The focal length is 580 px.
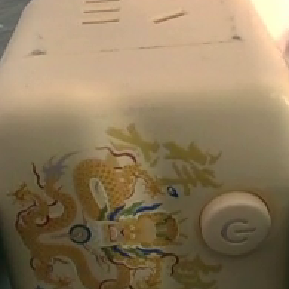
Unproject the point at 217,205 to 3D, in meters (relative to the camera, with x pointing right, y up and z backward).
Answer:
(0.012, -0.010, -0.100)

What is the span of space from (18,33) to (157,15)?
1.10 inches

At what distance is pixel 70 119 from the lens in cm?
9.3

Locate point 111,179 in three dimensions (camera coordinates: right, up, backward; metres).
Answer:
(-0.005, -0.006, -0.098)

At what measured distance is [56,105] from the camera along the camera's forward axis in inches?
3.65

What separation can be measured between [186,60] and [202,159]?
0.056 ft

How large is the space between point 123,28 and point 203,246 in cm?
4.3

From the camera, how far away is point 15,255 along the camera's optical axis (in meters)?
0.106

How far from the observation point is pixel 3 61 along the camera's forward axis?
104mm

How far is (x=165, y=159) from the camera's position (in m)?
0.097

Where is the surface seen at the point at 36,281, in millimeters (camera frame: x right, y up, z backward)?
(-19, -24, -109)

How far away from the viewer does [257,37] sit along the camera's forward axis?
105 millimetres

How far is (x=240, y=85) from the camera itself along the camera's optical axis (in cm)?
9.3

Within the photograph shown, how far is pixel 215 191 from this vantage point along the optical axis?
100 millimetres

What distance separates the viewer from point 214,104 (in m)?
0.092

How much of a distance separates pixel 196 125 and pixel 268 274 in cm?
3.4

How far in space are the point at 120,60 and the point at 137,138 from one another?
0.047ft
